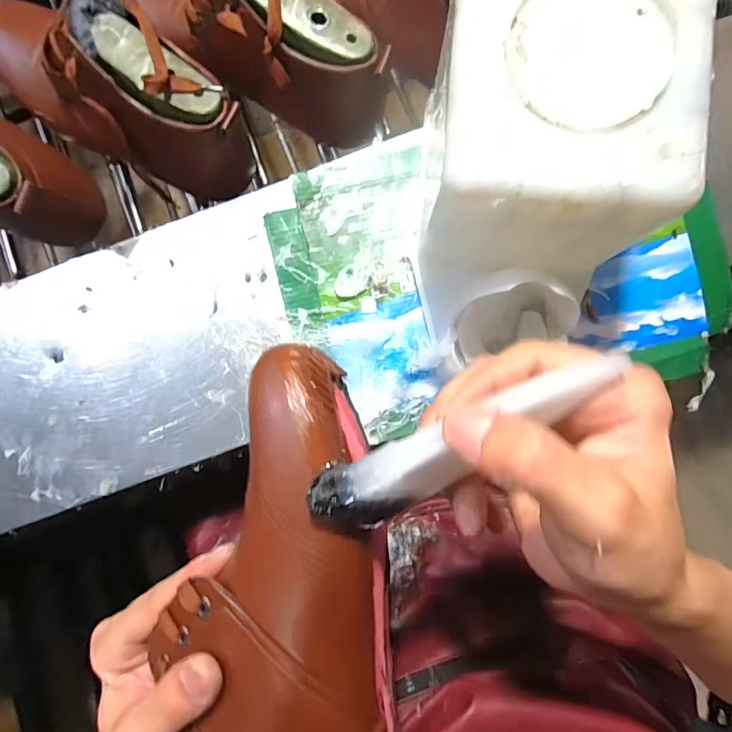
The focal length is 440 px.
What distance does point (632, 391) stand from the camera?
167 millimetres

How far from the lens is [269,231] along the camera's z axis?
383mm

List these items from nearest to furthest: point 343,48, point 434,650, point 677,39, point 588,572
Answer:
point 588,572, point 677,39, point 343,48, point 434,650

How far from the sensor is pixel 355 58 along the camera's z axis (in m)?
0.336

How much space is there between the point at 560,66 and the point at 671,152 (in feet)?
0.225

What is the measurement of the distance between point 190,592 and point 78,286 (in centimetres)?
30.9

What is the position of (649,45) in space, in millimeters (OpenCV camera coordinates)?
(138, -156, 211)

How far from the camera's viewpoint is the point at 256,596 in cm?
21.6

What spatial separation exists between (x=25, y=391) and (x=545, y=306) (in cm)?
45.6

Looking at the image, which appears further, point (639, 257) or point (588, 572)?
point (639, 257)

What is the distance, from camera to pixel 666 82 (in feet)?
0.684

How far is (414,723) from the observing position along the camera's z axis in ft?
1.072

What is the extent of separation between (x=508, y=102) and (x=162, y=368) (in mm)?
338

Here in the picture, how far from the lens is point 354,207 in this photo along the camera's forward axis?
38.1cm

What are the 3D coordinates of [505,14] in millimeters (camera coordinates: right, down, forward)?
(70, -176, 217)

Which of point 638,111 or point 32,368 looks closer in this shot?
point 638,111

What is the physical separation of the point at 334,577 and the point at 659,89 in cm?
28.2

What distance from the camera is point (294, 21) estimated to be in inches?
13.10

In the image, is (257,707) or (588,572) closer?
(588,572)

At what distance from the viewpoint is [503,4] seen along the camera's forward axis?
0.713ft

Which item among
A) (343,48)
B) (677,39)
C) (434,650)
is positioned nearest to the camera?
(677,39)

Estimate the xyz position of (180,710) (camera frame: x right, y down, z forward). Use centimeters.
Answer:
(-9.1, 16.9, 21.8)

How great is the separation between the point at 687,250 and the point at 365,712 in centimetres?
41.0
